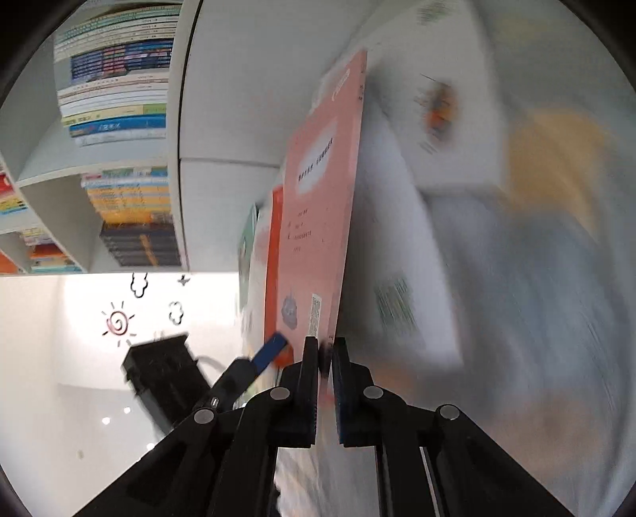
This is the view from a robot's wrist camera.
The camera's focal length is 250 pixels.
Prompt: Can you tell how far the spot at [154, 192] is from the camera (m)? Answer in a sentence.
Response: The depth of the spot at [154, 192] is 0.414 m.

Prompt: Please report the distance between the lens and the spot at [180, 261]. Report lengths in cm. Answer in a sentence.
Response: The z-distance from the camera to the spot at [180, 261] is 65.8 cm.

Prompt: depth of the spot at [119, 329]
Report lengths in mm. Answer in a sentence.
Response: The depth of the spot at [119, 329] is 1346 mm.

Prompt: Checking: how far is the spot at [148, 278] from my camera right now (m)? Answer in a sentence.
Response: The z-distance from the camera to the spot at [148, 278] is 1.566 m.

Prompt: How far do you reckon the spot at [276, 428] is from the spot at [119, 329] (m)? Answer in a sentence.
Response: From the spot at [276, 428] to the spot at [119, 329] it is 1.966 m.

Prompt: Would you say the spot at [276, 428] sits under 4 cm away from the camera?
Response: nope

